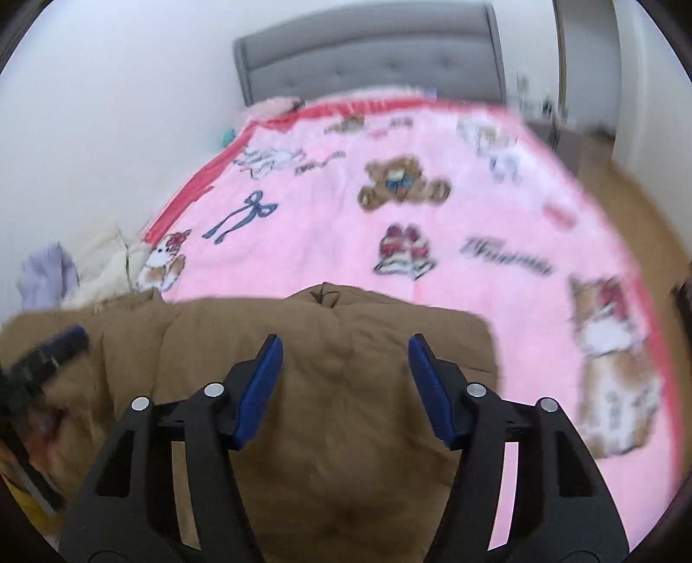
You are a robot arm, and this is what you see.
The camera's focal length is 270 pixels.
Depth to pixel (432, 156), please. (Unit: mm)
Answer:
Approximately 593 mm.
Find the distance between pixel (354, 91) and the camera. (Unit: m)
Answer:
Depth: 1.127 m.
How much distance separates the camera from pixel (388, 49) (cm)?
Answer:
It's about 102.3 cm away.
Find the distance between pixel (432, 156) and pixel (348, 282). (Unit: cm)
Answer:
About 43.3 cm apart.
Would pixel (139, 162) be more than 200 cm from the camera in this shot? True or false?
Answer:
false
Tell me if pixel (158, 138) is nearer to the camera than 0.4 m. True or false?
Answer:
false
